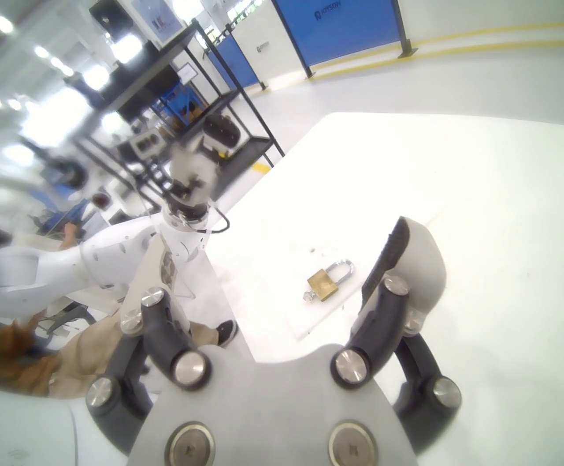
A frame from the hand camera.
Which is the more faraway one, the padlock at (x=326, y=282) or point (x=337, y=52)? point (x=337, y=52)
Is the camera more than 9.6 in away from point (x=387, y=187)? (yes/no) yes
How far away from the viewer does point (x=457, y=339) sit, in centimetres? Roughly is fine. 22 cm
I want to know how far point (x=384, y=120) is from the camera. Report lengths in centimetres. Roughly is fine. 52 cm
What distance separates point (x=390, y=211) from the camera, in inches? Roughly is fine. 14 in
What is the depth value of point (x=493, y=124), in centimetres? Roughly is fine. 34 cm
